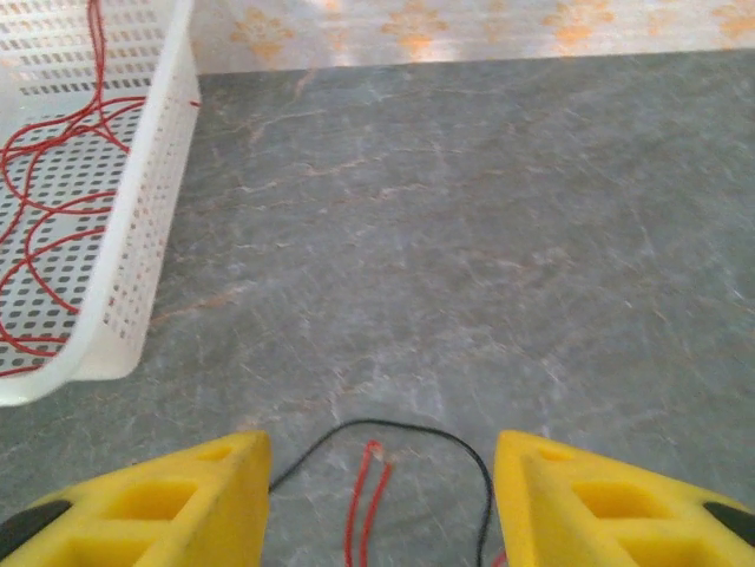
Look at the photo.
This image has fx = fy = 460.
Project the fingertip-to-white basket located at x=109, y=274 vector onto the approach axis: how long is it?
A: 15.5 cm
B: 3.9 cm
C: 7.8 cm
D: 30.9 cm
A: 15.5 cm

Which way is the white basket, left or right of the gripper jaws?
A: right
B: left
B: left

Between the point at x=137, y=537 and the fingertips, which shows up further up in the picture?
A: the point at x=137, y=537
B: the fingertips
B: the fingertips

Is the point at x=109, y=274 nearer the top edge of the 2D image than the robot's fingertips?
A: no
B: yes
B: yes

